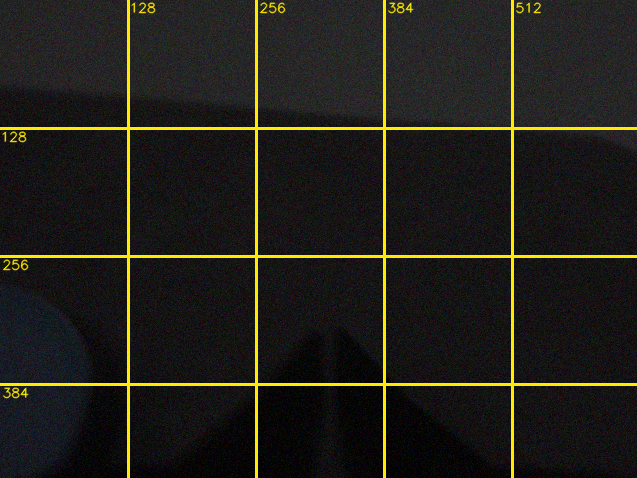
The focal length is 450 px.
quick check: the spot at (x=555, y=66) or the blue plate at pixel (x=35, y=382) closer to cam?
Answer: Comparing how far the spot at (x=555, y=66) and the blue plate at pixel (x=35, y=382) are from the camera, the nearer is the blue plate at pixel (x=35, y=382).
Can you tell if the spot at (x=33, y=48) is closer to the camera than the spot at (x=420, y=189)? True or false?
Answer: false
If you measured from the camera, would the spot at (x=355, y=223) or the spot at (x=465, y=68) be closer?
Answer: Between the spot at (x=355, y=223) and the spot at (x=465, y=68), the one that comes first in depth is the spot at (x=355, y=223).
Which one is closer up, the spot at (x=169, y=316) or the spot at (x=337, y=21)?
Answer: Of the two, the spot at (x=169, y=316) and the spot at (x=337, y=21), the one nearest the camera is the spot at (x=169, y=316).
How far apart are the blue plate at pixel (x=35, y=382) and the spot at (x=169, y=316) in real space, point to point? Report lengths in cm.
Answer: A straight line from the blue plate at pixel (x=35, y=382) to the spot at (x=169, y=316) would be 8.2 cm long.
